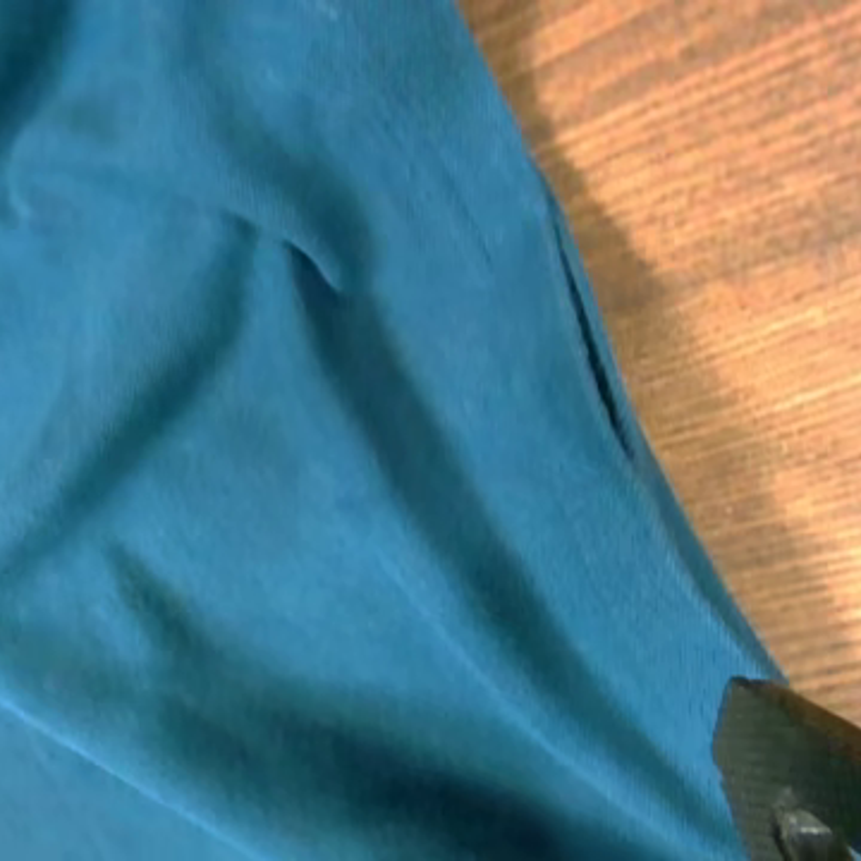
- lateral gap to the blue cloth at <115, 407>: left by 6.9 cm
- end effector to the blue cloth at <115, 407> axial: 12.7 cm
